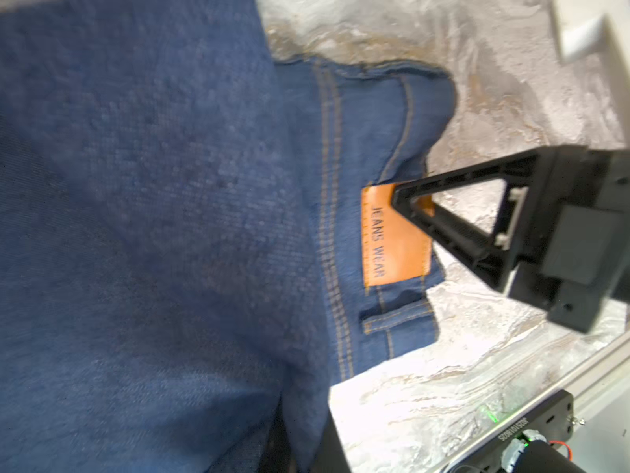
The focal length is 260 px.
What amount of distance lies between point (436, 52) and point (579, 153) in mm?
137

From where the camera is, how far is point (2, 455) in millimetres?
96

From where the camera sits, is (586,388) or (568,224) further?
(586,388)

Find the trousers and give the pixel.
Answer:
(136, 245)

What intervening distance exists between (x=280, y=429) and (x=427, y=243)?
16.3 cm

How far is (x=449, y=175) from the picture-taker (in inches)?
5.93

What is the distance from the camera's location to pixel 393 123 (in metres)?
0.158

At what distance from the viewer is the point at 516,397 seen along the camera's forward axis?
0.318 metres

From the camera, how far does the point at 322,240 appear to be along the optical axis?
16.9 centimetres

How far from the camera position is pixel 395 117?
0.518 feet

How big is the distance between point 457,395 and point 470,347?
1.95 inches

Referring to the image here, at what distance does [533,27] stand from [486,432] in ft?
1.243

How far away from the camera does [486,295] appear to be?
272 millimetres

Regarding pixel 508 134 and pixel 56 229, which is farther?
pixel 508 134

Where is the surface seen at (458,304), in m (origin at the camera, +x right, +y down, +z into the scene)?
(0.136, 0.061, 0.259)

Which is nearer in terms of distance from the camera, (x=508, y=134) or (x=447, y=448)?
(x=508, y=134)

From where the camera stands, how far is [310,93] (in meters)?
0.134

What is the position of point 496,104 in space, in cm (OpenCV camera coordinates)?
(15.4, -10.5, 23.9)
